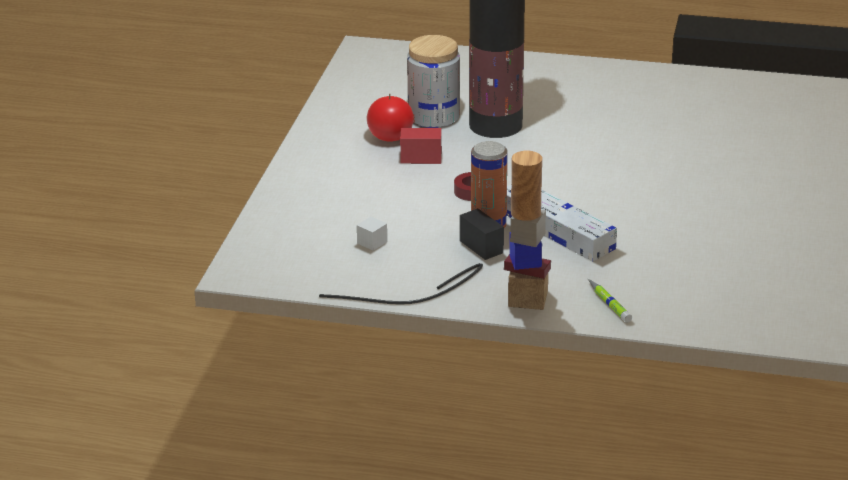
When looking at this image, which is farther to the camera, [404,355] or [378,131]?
[404,355]

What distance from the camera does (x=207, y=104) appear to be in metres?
4.371

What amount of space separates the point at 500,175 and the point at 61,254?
1.445 meters

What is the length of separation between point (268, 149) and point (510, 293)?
5.691ft

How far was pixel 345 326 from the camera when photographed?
357.1 cm

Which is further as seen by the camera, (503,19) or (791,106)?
(791,106)

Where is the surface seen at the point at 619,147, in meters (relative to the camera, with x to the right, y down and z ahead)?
(0.314, -0.149, 2.933)

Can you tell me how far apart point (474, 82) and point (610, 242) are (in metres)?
0.422

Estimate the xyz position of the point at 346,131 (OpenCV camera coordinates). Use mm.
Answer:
(-127, -178, 2990)

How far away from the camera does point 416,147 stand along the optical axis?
2880 mm

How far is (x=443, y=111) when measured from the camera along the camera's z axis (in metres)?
2.976

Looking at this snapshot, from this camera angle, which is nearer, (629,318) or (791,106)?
(629,318)

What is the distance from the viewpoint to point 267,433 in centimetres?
328.6

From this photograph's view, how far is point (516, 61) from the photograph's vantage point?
2905mm

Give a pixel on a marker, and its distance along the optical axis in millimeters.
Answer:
(611, 302), 2535 millimeters

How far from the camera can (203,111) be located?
4.341 metres

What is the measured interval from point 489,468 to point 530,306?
2.372 ft

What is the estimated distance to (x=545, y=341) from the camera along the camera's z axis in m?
2.509

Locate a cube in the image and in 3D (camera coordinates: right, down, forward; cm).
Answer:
[527, 291], at (14.4, 7.1, 252.9)
